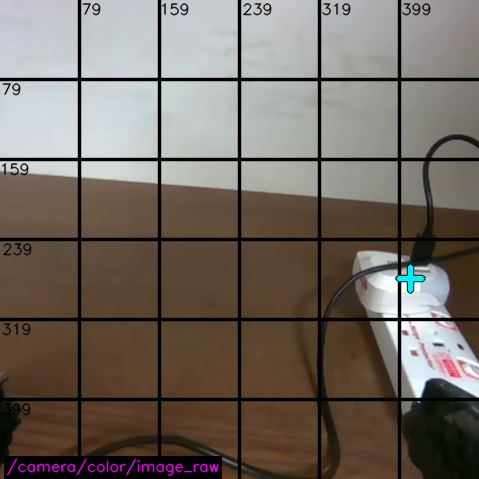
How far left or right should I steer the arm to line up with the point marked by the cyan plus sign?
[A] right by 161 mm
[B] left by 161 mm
[A]

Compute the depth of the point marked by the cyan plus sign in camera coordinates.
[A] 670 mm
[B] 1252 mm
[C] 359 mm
[C]

